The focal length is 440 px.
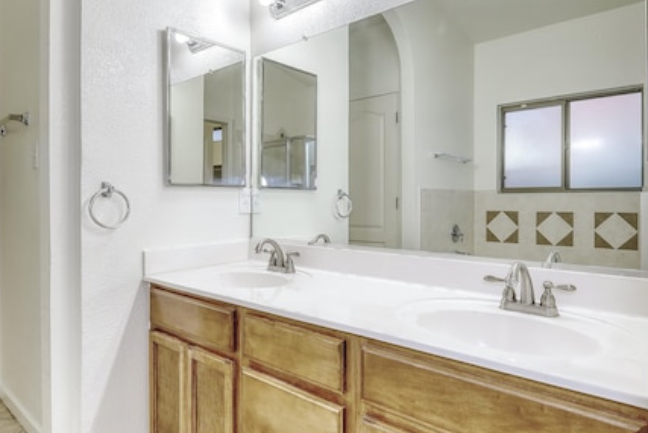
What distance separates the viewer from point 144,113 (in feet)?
5.94

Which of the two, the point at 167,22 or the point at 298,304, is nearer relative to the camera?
the point at 298,304

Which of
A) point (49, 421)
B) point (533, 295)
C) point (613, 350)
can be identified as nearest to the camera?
point (613, 350)

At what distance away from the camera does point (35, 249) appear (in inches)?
78.1

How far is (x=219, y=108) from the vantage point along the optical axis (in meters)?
2.12

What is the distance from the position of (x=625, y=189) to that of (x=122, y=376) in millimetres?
1864

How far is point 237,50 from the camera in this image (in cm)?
218

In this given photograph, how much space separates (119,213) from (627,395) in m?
1.66

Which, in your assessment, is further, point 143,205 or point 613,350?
point 143,205

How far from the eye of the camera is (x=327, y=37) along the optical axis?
1982mm

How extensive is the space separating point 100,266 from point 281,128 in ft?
3.38

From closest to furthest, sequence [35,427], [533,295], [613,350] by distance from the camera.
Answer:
1. [613,350]
2. [533,295]
3. [35,427]

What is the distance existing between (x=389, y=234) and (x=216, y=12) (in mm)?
1332

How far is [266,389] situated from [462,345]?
0.67 m

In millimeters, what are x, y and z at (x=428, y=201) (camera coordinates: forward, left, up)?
(1664, -393, 59)

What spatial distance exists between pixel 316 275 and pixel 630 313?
108 centimetres

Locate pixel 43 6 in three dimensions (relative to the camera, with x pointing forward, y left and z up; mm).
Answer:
(1610, 1037, 775)

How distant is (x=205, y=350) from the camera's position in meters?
1.56

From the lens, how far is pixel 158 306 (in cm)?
178

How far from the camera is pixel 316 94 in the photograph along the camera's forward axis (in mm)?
2097

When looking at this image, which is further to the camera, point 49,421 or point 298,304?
point 49,421

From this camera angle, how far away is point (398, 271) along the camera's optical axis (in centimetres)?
169

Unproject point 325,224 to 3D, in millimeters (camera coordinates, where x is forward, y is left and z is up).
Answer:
(2035, -7, -32)
